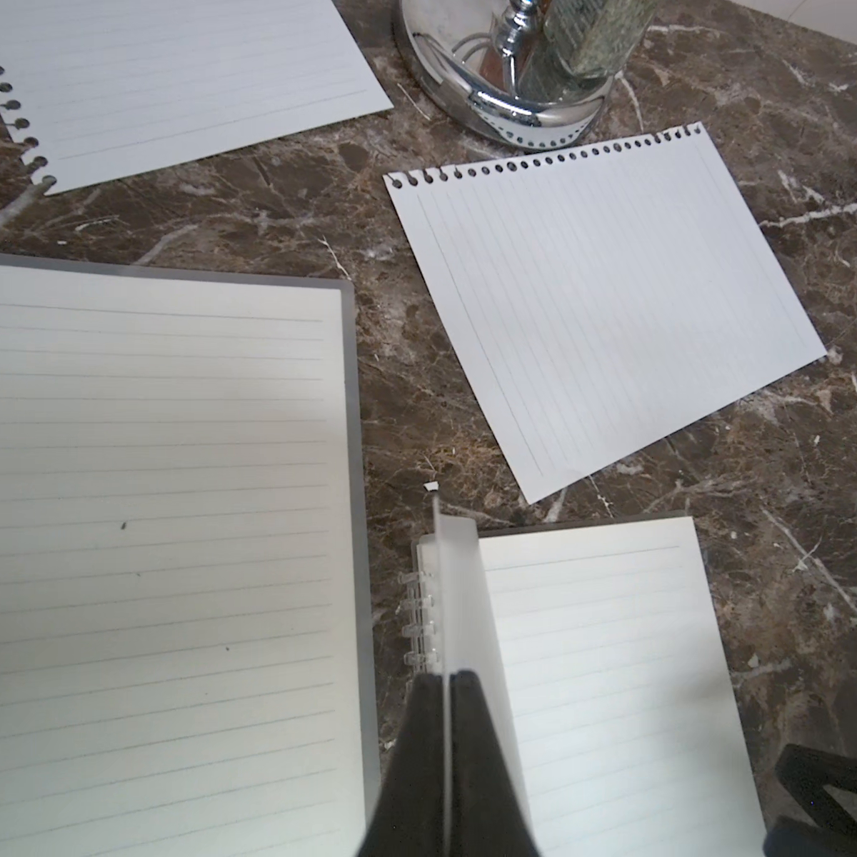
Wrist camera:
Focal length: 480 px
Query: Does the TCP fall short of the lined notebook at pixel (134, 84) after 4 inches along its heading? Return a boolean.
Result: true
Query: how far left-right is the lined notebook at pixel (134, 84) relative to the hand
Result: 14.7 centimeters left.
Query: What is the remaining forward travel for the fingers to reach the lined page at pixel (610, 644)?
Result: Close to 9.0 centimeters.
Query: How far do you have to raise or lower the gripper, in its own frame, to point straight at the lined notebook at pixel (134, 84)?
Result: It's 12.1 centimeters up in the gripper's frame.
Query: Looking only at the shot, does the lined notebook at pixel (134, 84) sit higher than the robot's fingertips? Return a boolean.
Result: True.
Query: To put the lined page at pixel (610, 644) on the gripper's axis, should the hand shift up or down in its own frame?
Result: You'd move down.
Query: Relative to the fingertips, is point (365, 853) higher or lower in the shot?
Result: In the shot, point (365, 853) appears lower than the fingertips.
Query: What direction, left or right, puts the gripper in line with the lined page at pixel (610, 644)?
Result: Right, as far as I can tell.
